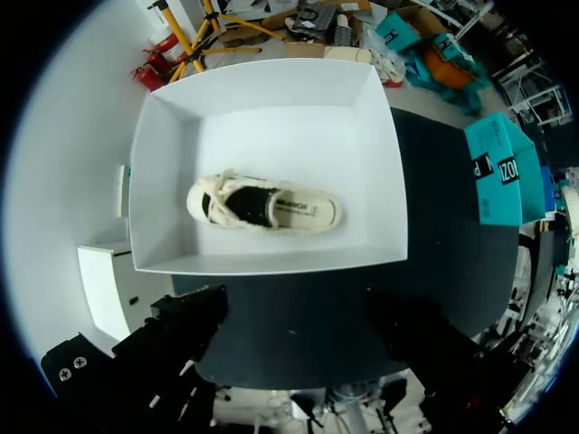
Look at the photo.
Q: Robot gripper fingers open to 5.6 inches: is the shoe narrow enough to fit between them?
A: Yes.
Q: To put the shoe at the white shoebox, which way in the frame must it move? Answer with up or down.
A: Up.
